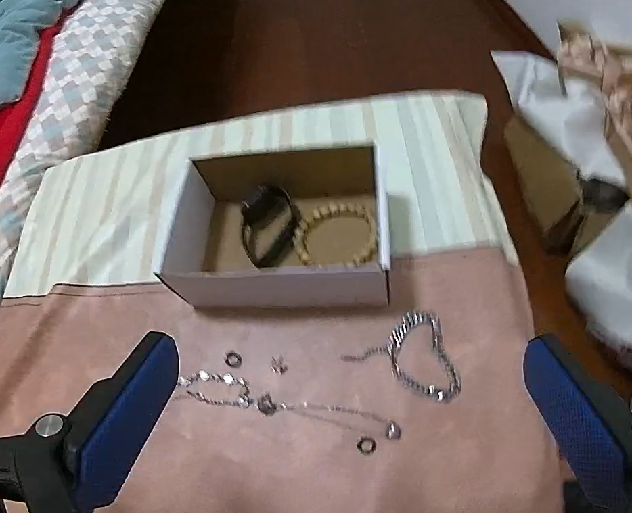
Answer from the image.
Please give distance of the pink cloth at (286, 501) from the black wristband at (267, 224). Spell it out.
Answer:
twenty-five centimetres
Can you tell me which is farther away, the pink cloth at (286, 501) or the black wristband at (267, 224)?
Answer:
the black wristband
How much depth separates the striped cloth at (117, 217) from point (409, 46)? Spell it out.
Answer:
seventy-seven centimetres
